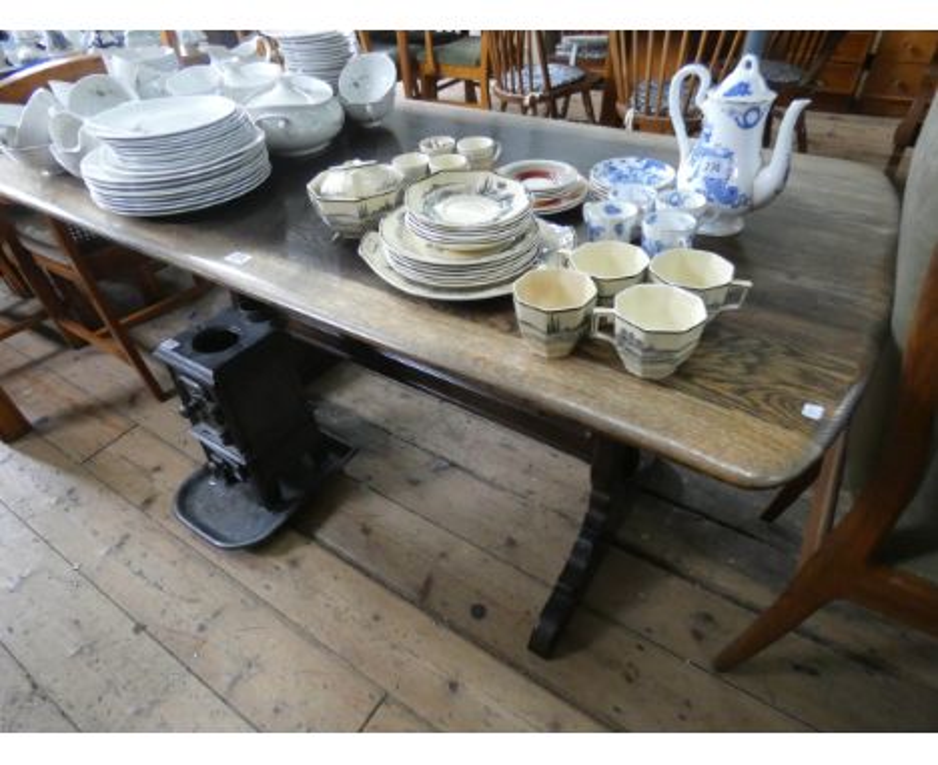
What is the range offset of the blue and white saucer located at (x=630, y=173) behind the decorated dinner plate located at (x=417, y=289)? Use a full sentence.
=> From the viewpoint, the blue and white saucer located at (x=630, y=173) is farther than the decorated dinner plate located at (x=417, y=289) by approximately 0.181m.
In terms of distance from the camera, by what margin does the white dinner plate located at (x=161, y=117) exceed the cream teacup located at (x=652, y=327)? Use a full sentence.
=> Along the optical axis, the white dinner plate located at (x=161, y=117) is offset behind the cream teacup located at (x=652, y=327) by 0.386m.
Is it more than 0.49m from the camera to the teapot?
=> yes
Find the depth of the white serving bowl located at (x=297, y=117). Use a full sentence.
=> The camera sees the white serving bowl located at (x=297, y=117) at a depth of 1.154m.
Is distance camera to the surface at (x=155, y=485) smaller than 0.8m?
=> no
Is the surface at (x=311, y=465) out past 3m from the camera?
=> no
